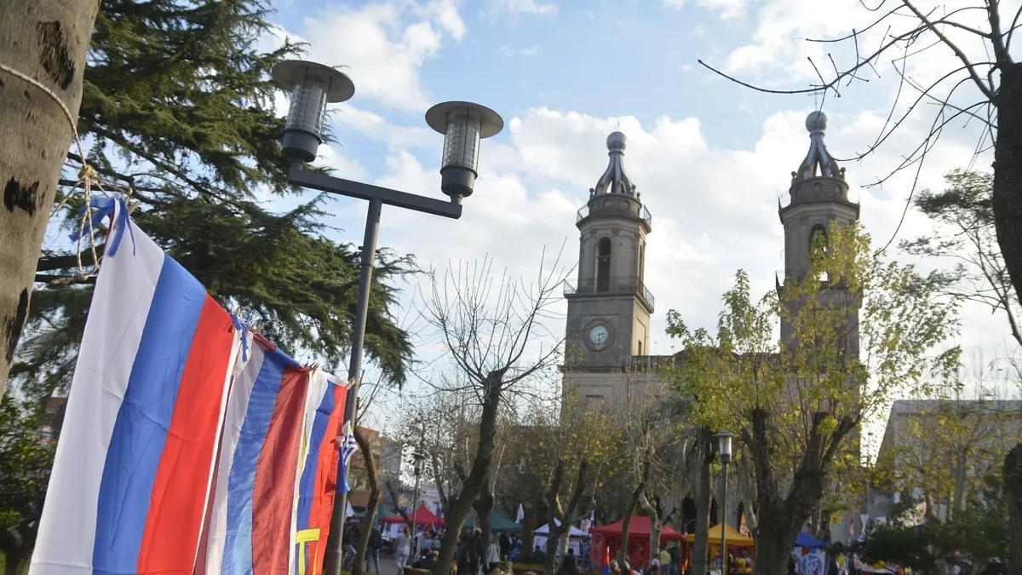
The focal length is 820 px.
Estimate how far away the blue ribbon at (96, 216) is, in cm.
315.4
